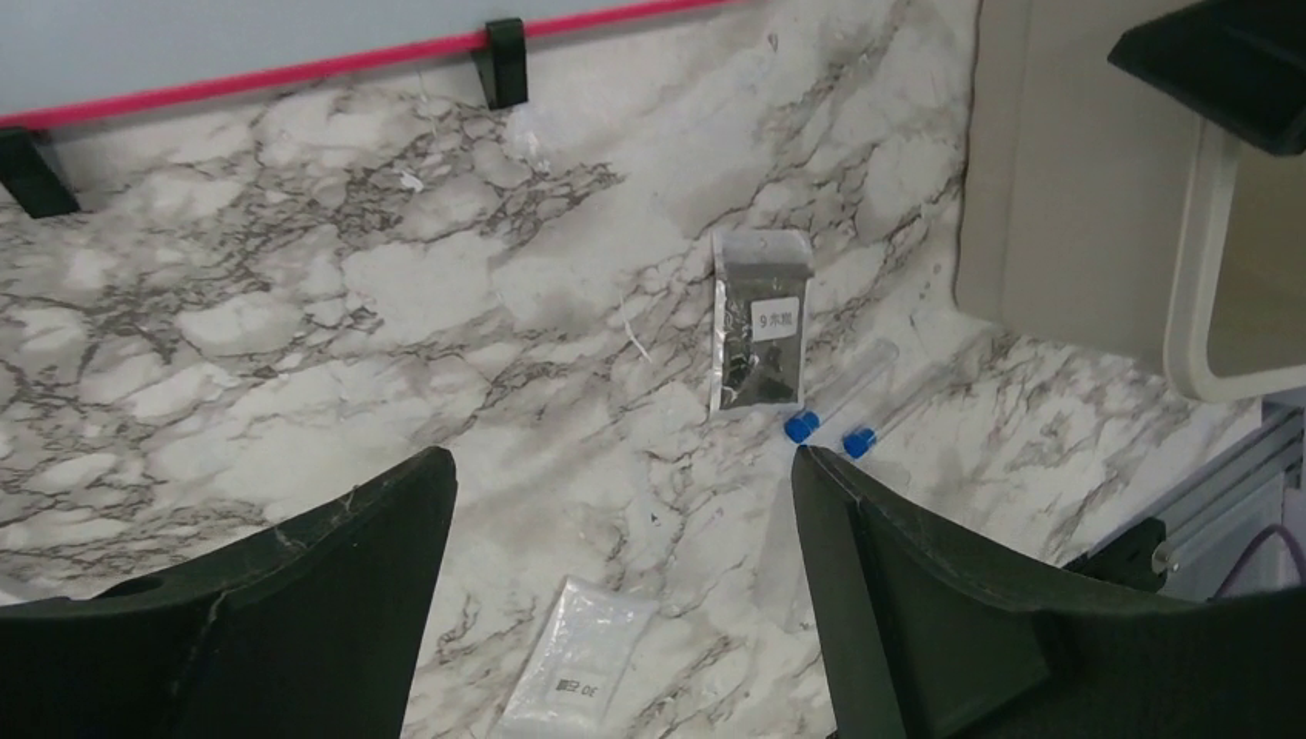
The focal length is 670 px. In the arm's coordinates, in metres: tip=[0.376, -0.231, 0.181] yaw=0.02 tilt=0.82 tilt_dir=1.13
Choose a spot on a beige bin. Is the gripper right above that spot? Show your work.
Beige bin: at (1135, 219)
Where the gripper would land: (480, 370)
Error right in the image ≈ 0.256 m
Error up in the image ≈ 0.065 m
Image right, in the arm's axes = (cos(yaw), sin(yaw)) = (cos(0.02), sin(0.02)) = (1.000, 0.020)
Image up, in the arm's axes = (-sin(yaw), cos(yaw)) = (-0.020, 1.000)
Move = error right · image right + error up · image up = 0.256 · (1.000, 0.020) + 0.065 · (-0.020, 1.000) = (0.255, 0.070) m
Target = tip + move = (0.376, -0.231) + (0.255, 0.070) = (0.631, -0.161) m
Length of the move = √(0.255² + 0.070²) = 0.264 m
Lined up (within 0.02 m)? 0.264 ≥ 0.02, so no
